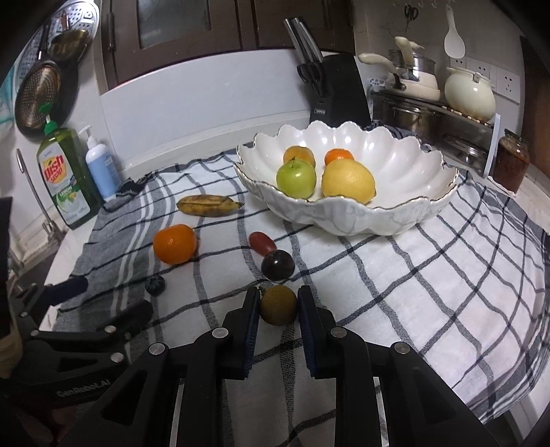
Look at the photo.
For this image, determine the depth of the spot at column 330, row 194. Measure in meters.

approx. 0.224 m

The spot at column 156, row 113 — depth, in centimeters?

approx. 36.8 cm

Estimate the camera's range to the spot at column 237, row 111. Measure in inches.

approx. 17.8 in

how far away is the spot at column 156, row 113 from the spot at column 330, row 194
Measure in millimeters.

approx. 436 mm

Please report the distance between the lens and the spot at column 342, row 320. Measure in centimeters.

approx. 14.7 cm

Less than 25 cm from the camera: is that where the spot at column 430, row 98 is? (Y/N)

N

